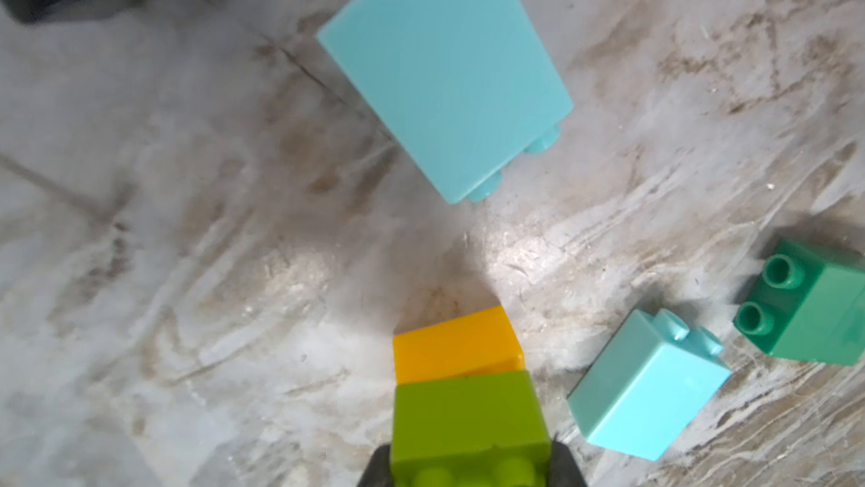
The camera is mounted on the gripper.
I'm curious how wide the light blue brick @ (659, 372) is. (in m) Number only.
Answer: 0.044
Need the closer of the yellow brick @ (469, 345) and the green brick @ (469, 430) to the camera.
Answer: green brick
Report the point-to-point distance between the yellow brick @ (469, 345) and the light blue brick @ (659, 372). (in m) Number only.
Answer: 0.058
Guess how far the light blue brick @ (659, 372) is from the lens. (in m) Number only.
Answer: 0.124
